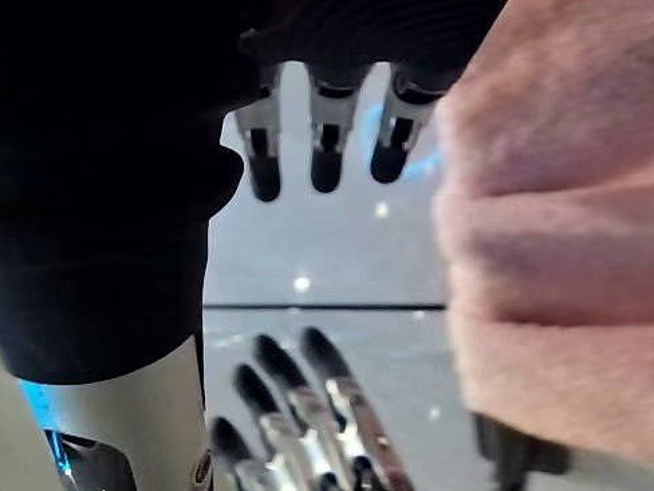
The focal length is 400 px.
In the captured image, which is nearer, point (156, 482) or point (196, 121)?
point (196, 121)

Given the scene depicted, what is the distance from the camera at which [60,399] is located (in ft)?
0.25

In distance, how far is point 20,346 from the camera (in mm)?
67

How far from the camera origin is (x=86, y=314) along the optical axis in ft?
0.21

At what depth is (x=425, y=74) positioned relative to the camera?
3.18 inches

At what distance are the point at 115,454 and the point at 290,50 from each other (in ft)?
0.29

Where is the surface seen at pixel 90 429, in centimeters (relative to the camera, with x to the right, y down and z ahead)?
(-4.7, 3.7, 8.1)

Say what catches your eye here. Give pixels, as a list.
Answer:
- cloth (614,211)

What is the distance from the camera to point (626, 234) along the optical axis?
17.2 centimetres

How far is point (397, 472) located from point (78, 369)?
6.61 inches

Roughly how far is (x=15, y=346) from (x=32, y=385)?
13 millimetres

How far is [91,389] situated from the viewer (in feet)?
0.24

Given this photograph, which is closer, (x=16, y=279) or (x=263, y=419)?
(x=16, y=279)

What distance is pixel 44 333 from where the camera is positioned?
0.209ft

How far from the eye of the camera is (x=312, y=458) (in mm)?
199

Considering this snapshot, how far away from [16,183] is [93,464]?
0.225 feet

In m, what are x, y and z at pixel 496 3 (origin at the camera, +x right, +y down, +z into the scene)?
(0.027, -0.039, 0.065)

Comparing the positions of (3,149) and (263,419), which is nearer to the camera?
(3,149)
